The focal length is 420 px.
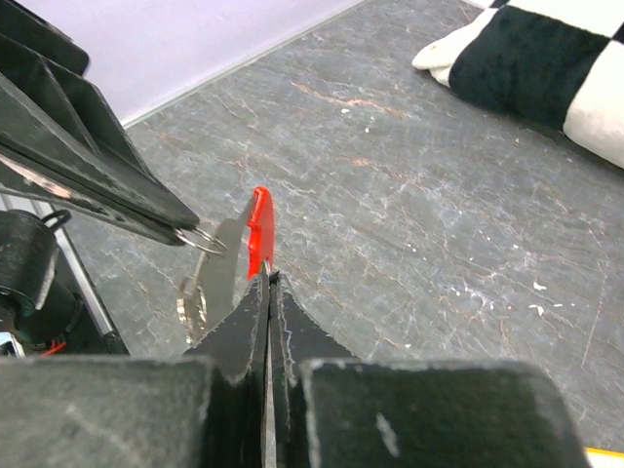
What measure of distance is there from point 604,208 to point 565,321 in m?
0.148

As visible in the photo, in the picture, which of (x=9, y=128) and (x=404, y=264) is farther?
(x=404, y=264)

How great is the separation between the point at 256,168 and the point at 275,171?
2.4 centimetres

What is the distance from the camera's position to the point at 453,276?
42.7cm

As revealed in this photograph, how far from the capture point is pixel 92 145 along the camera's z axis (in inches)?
5.31

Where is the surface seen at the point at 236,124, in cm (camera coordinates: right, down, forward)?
(-10.4, -14.9, 56.7)

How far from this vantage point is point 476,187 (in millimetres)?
489

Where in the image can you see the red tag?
(257, 220)

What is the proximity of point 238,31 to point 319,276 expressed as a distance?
47.5 centimetres

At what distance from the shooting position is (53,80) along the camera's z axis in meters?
0.139

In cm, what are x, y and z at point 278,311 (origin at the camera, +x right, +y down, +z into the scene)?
(-0.9, 2.0, 10.7)

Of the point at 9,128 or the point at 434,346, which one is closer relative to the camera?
the point at 9,128

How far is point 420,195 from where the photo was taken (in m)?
0.485

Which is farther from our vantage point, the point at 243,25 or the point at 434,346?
the point at 243,25

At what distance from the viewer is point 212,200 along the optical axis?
493mm

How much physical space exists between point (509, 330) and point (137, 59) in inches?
23.53

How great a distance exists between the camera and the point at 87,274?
0.442 m

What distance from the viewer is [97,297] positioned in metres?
0.427
